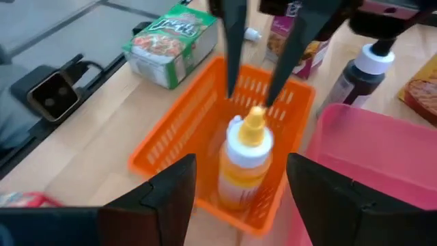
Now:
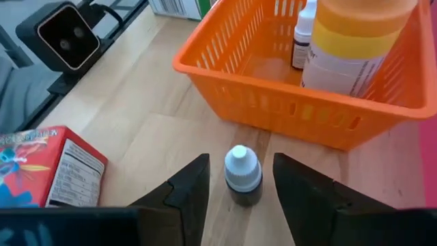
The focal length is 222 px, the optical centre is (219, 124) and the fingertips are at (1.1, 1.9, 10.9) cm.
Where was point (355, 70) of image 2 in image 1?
[239, 192]
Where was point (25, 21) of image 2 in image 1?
[19, 82]
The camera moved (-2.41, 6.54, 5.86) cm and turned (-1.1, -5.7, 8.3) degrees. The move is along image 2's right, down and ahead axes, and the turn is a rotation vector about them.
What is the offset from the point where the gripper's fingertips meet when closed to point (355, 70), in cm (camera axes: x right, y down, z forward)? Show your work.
In image 1: (239, 192)
Lens distortion: small
Corrected for the turn = (239, 192) rotated by (1.1, 5.7, -8.3) degrees = (271, 183)
Shift in y = 183 - 70 = 113 px
Pixels from centre = 183 - 124 = 59 px
Depth = (focal length * move down - pixels from centre * move ahead) / shift = (222 * 6.54 - 59 * 5.86) / 113 = (1451.88 - 345.74) / 113 = 1106.14 / 113 = 9.8 cm
Right of the camera = (x - centre x) * depth / focal length = (355 - 219) * 9.8 / 222 = 6.0 cm
Down from the camera = (y - centre y) * depth / focal length = (70 - 124) * 9.8 / 222 = -2.4 cm
From the fingertips = (right, down, depth) - fingertips = (6.0, -2.4, 9.8) - (1.1, 1.9, 10.9) = (4.9, -4.3, -1.1) cm
If I closed now, would that point be between the fingertips? no
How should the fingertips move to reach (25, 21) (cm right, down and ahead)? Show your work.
In image 1: (19, 82)
Lens distortion: small
Corrected for the turn = (19, 82) rotated by (1.1, 5.7, -8.3) degrees = (52, 107)
Shift in y = 107 - 21 = 86 px
Pixels from centre = 107 - 124 = -17 px
Depth = (focal length * move down - pixels from centre * move ahead) / shift = (222 * 6.54 - (-17) * 5.86) / 86 = (1451.88 - (-99.62)) / 86 = 1551.5 / 86 = 18.0 cm
Right of the camera: about -15.9 cm
Down from the camera: about -8.4 cm
From the fingertips = (right, down, depth) - fingertips = (-15.9, -8.4, 18.0) - (1.1, 1.9, 10.9) = (-17.0, -10.3, 7.1) cm
If I closed now, would that point be between the fingertips? no
